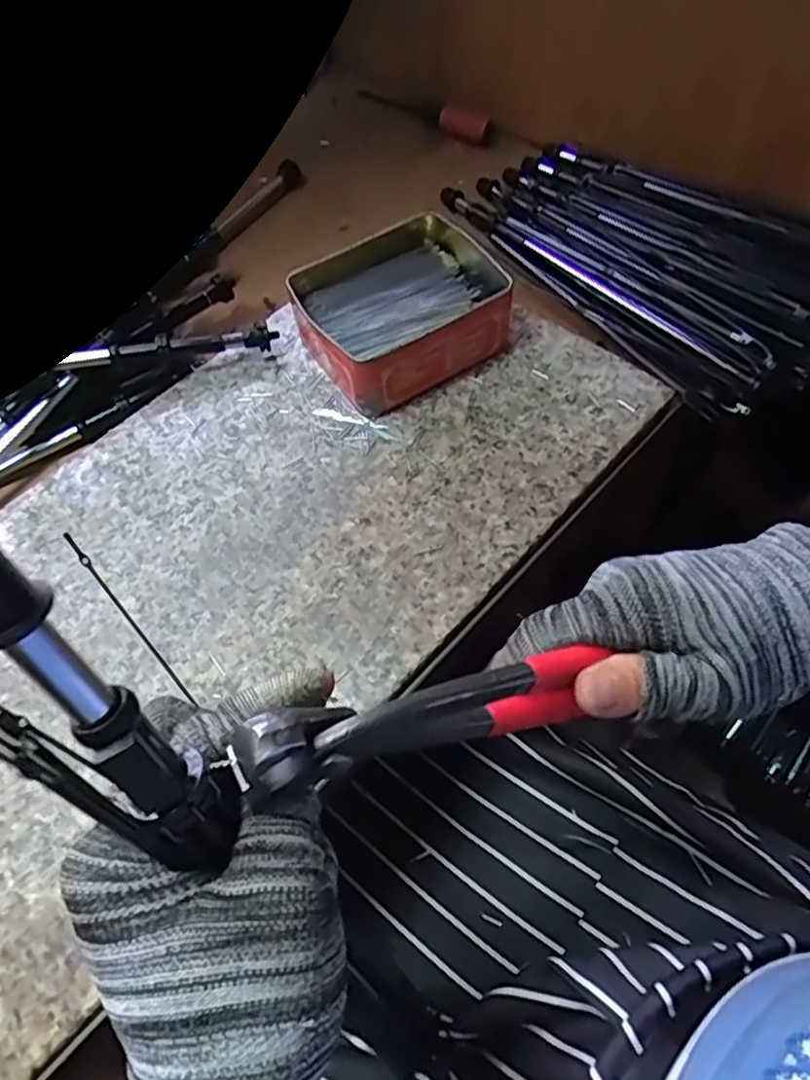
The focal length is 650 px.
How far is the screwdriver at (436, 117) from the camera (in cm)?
61.0
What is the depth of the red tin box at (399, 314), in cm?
42.9
